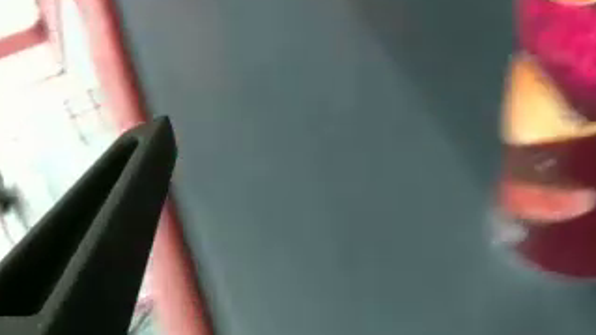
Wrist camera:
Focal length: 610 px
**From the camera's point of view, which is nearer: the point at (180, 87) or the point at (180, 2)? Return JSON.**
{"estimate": "point at (180, 87)"}

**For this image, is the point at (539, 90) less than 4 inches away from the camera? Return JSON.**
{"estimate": false}

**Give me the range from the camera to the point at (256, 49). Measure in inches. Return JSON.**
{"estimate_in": 14.3}

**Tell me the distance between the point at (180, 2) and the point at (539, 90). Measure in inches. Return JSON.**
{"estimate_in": 10.7}

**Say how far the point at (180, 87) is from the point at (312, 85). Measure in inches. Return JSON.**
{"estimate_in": 2.9}

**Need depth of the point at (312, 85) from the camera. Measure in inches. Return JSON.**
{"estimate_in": 13.4}

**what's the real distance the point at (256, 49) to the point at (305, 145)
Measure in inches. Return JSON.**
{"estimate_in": 3.2}

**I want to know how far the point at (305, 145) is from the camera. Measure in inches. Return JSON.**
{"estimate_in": 12.3}

